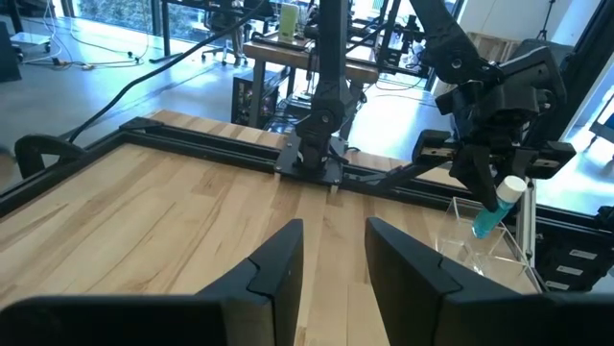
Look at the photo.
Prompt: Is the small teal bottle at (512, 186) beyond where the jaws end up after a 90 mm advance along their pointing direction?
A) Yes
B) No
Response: A

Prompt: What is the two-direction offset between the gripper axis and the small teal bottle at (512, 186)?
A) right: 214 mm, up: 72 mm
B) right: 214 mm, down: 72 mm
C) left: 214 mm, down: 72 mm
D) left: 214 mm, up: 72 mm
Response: B

